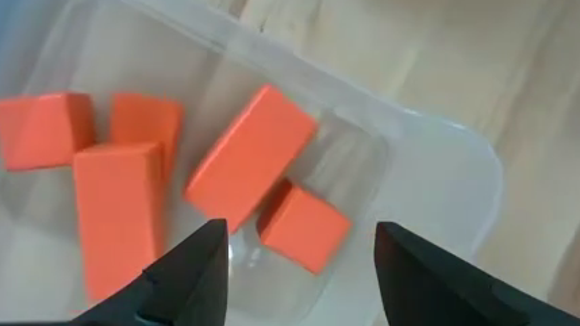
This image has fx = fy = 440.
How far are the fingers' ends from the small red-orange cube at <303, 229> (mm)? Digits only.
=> 89
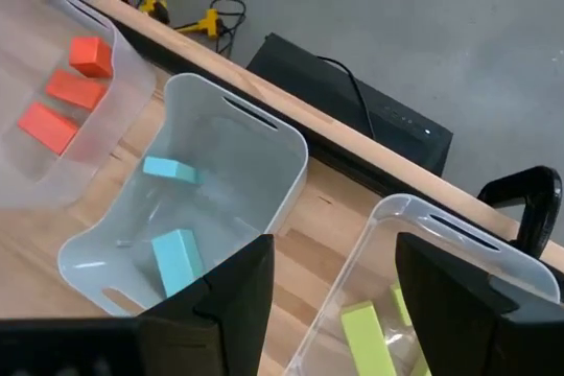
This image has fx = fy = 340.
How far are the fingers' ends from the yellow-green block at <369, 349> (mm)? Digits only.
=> 209
